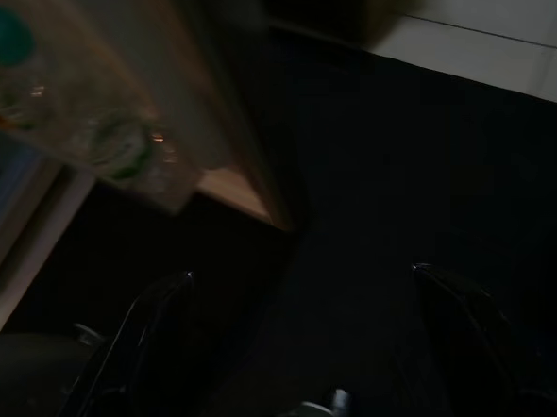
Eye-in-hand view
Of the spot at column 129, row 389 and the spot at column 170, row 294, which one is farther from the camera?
spot at column 170, row 294

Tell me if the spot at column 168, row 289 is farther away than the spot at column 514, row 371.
Yep

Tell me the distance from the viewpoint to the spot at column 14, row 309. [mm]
631

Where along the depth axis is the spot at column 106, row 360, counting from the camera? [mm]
72

